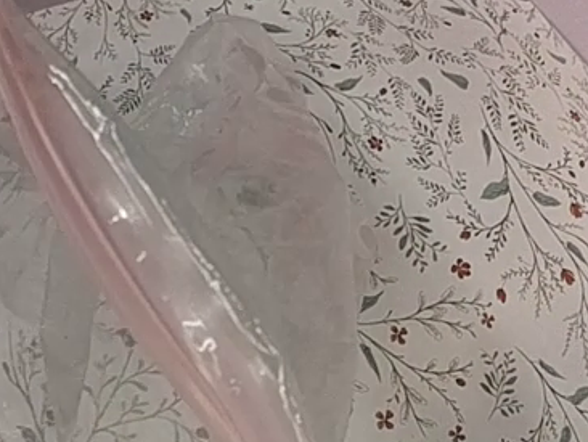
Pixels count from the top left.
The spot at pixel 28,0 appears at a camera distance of 20.2 inches.
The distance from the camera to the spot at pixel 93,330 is 13.1 inches.
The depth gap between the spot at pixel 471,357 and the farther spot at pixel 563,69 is 7.5 inches.
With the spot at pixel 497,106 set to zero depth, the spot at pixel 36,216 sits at -6.2 inches.
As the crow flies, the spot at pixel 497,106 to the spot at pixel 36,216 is 16.8 inches.
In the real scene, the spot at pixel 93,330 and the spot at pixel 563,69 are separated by 22.0 inches, point to point.
